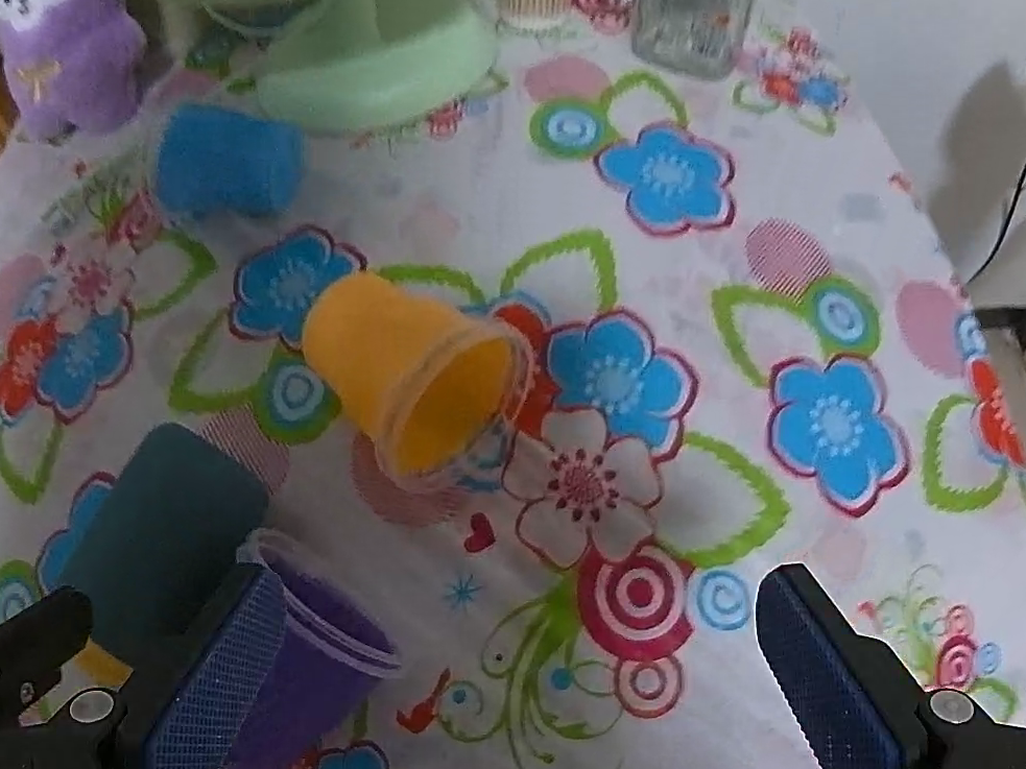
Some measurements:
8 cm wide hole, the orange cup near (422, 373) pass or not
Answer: yes
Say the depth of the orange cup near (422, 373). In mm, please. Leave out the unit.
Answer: 225
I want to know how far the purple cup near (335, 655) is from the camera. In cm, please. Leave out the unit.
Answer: 19.6
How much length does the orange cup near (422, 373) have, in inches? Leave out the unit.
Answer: 3.8
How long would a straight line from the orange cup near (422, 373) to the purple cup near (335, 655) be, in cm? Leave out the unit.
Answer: 10.3
